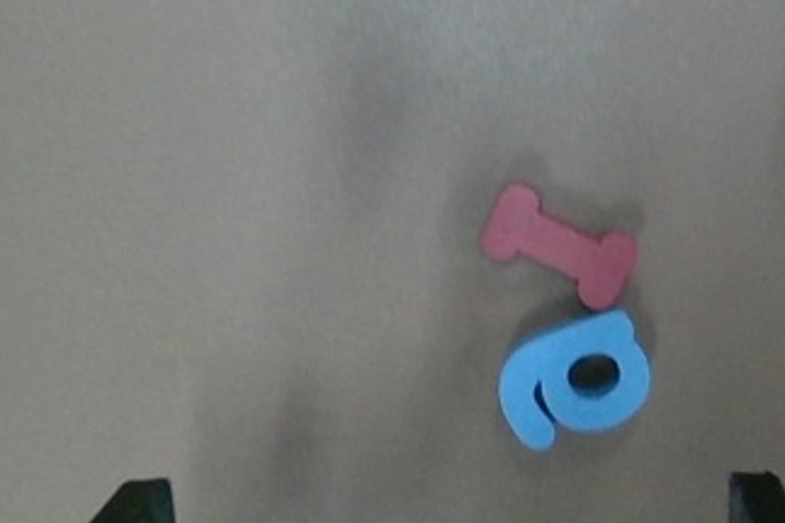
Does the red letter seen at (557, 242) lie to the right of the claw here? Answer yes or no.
Yes.
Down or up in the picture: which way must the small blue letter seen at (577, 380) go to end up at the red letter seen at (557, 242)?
Up.
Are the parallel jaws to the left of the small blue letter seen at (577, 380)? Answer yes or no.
Yes.
